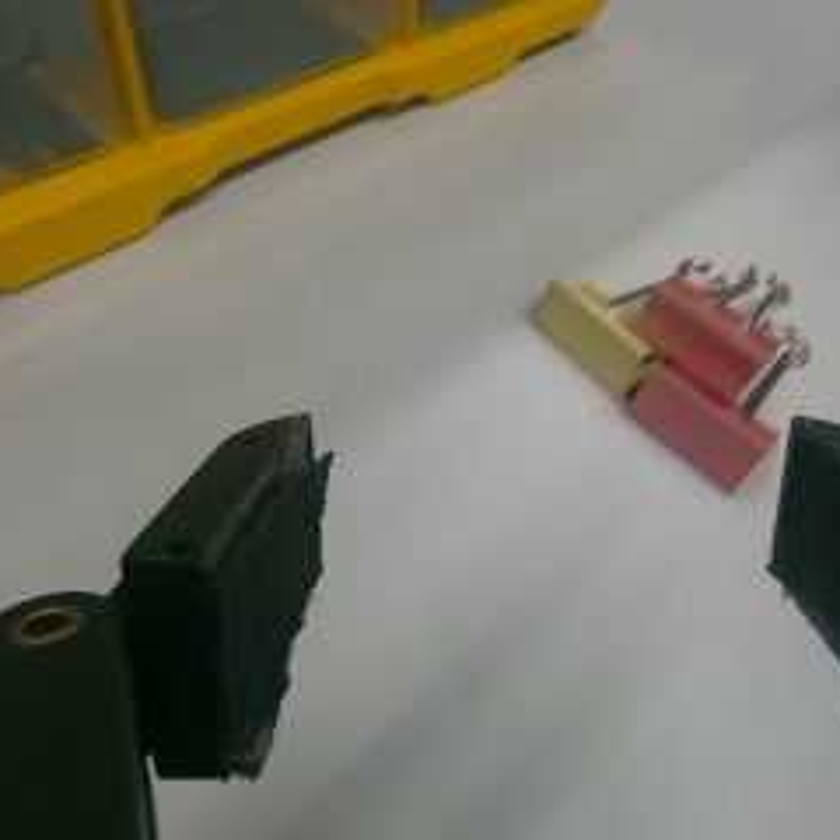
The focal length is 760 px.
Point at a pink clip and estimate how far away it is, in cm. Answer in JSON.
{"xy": [722, 439], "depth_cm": 22.8}
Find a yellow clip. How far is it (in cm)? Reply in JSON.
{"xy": [579, 316], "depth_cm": 25.1}
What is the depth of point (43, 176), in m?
0.24
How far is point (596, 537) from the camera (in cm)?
21.9
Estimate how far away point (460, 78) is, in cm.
34.0
